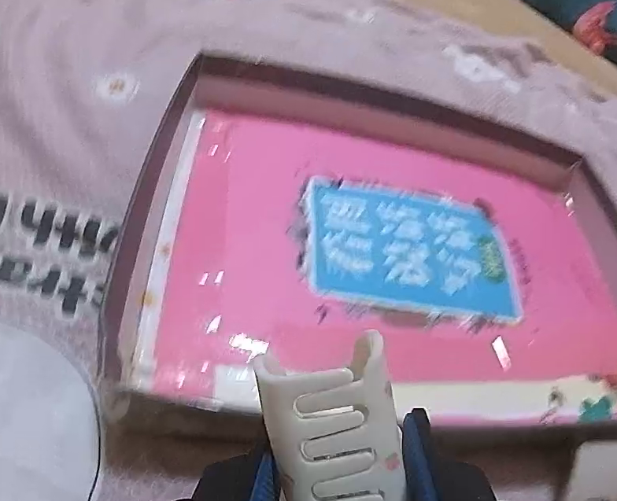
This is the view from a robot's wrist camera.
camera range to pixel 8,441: 143 millimeters
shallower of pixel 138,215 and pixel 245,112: pixel 138,215
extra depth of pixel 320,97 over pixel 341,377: 217 millimeters
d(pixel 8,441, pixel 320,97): 265 millimeters
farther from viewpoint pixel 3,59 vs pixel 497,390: pixel 3,59
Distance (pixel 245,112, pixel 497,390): 228 millimeters
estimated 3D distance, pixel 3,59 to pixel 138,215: 216 millimeters
